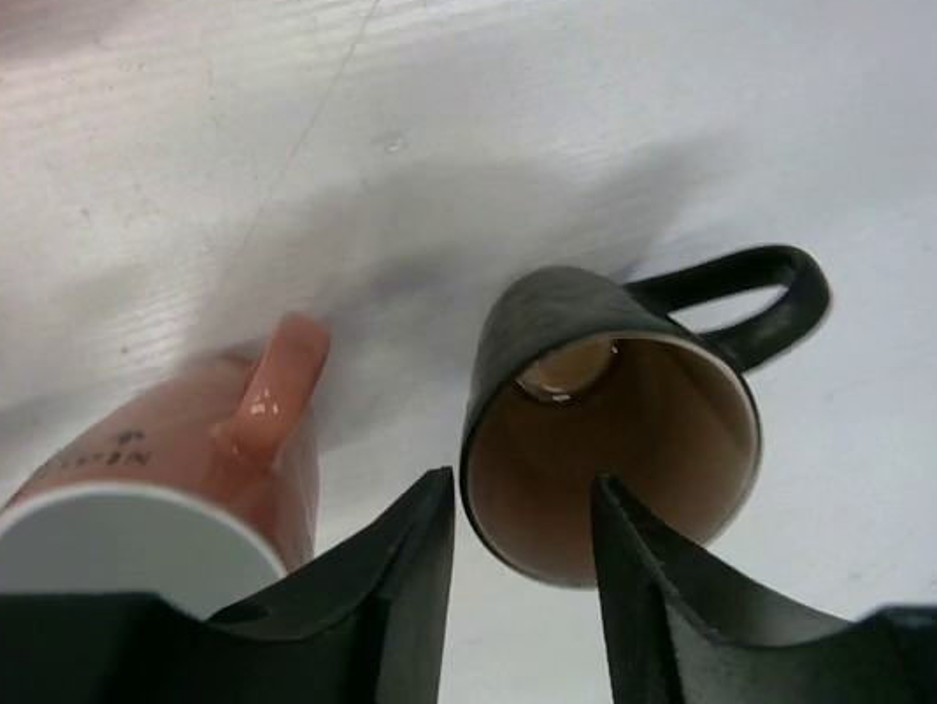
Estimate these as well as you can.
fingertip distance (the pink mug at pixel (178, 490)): 6.9 cm
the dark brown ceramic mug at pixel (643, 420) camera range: 19.4 cm
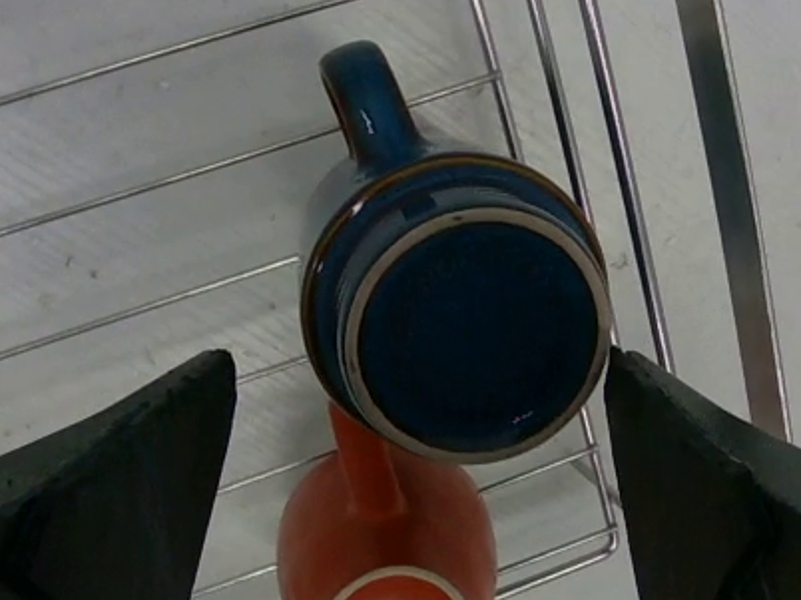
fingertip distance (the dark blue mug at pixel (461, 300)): 2.4 cm
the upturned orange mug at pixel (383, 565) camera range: 18.5 cm
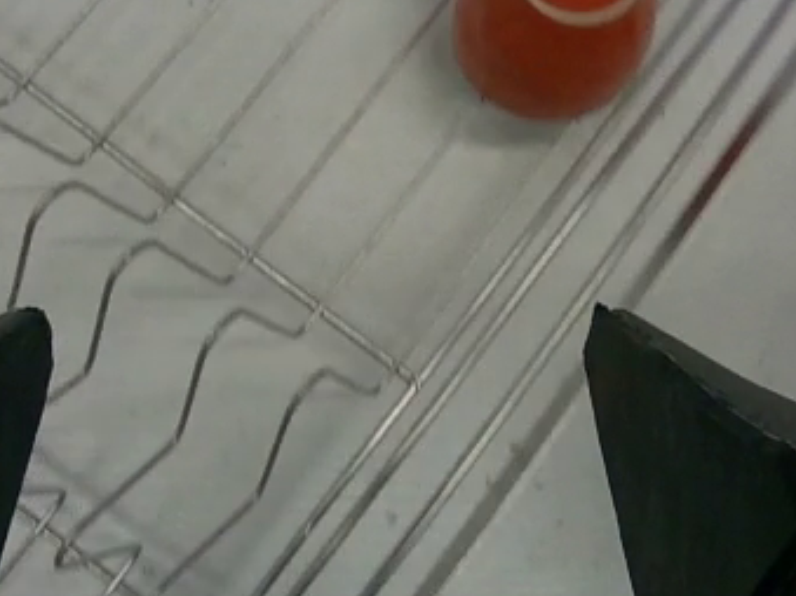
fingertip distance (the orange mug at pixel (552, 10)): 14.7 cm
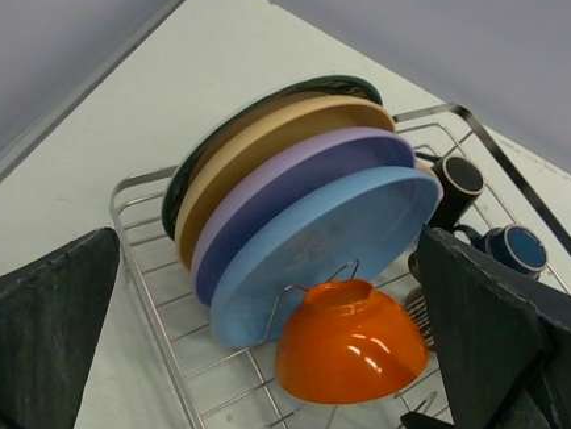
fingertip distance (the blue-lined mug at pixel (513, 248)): 39.2 cm
